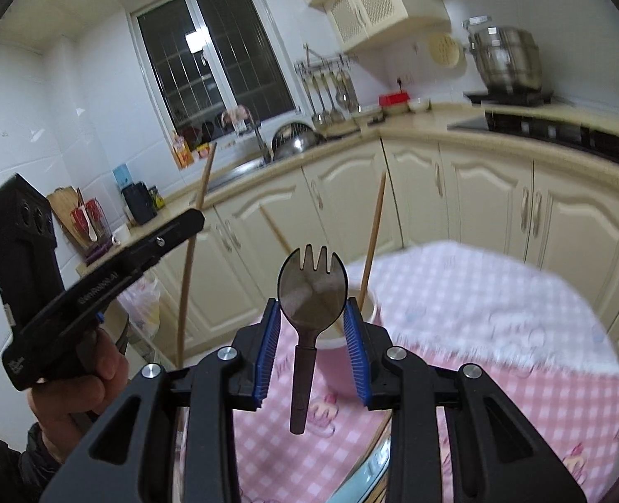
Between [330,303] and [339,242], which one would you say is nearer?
[330,303]

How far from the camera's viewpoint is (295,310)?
0.123 metres

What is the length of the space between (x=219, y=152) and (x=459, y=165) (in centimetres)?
137.3

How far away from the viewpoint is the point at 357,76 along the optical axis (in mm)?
1490

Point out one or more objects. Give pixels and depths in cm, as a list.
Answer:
- spork [308,293]: 12.5 cm

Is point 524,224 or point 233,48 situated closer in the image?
point 524,224

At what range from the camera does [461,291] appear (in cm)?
31.5

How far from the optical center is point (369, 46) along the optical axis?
50.95 inches

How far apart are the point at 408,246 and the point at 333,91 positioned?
114.5cm

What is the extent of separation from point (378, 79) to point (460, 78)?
0.711 meters

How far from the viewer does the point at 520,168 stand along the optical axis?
1.673ft

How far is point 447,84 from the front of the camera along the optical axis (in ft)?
3.595

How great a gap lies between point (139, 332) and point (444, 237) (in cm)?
143.9

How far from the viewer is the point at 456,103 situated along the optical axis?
3.698 feet

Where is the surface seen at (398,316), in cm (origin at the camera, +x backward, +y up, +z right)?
(-32.8, -8.9, 12.0)

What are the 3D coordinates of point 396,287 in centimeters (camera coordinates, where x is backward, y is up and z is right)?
(-37.4, -5.6, 13.3)

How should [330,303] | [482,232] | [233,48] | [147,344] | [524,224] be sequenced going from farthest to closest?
[233,48] > [147,344] > [482,232] > [524,224] > [330,303]

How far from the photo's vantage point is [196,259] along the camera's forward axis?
1.132 meters
